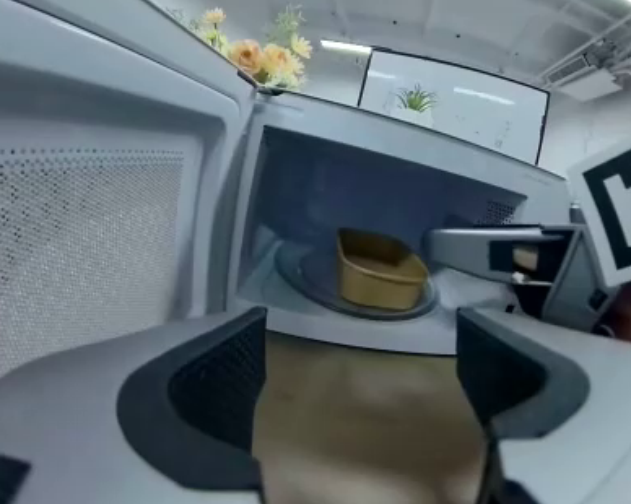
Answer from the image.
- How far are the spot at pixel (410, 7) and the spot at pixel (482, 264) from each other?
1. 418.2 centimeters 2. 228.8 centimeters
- 1
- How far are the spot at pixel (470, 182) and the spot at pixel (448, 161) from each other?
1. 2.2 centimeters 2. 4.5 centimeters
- 2
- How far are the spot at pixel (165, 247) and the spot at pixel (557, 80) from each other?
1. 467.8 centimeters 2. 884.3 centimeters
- 1
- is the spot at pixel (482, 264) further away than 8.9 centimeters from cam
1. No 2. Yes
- 2
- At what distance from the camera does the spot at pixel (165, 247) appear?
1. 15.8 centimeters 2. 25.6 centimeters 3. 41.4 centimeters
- 1
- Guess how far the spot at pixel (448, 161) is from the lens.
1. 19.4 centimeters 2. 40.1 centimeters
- 1
